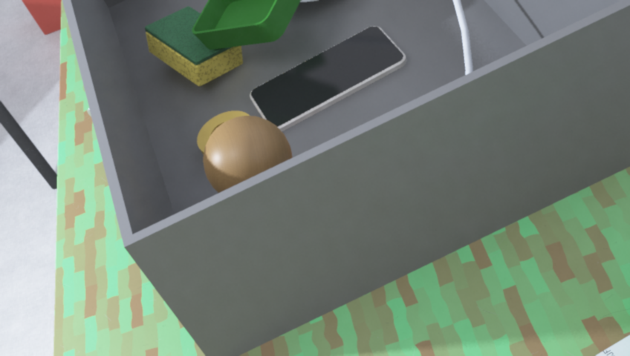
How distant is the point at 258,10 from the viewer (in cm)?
94.1

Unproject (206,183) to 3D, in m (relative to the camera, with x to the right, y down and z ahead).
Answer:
(-0.108, 0.006, 0.888)

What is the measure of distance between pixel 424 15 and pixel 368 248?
0.348 metres

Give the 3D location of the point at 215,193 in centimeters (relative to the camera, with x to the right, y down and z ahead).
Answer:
(-9.7, 1.5, 87.4)

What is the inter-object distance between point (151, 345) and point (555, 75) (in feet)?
1.336

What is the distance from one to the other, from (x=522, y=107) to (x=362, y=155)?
12.8 centimetres

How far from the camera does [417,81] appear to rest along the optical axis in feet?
2.933

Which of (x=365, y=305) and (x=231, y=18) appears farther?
(x=231, y=18)

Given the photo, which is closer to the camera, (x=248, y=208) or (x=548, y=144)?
(x=248, y=208)

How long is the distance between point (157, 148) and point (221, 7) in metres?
0.172

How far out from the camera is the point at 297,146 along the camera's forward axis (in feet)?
2.899

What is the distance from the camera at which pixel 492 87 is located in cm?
64.0

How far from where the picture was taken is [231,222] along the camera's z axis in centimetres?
64.1

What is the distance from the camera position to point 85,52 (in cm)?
80.7

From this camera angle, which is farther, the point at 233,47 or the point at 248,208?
the point at 233,47

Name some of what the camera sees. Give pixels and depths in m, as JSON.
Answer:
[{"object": "ball", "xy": [243, 150], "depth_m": 0.690}, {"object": "phone", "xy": [328, 78], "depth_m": 0.925}]

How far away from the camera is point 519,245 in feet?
2.404

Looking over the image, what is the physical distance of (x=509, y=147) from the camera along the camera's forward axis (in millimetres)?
688
